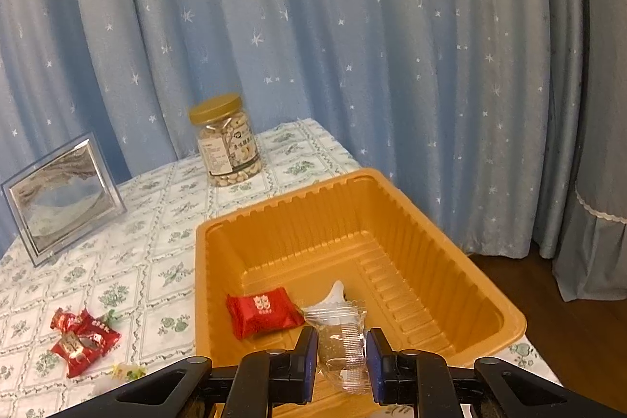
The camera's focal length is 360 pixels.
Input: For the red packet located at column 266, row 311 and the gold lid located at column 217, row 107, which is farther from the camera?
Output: The gold lid, it's more distant.
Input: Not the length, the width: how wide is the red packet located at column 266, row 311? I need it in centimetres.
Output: Roughly 3.5 centimetres.
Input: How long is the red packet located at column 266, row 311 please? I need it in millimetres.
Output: Somewhere around 58 millimetres.
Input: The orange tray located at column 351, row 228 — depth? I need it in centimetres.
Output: Somewhere near 41.8 centimetres.
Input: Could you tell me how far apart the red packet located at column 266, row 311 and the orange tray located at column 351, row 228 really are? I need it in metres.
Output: I'd say 0.155 metres.
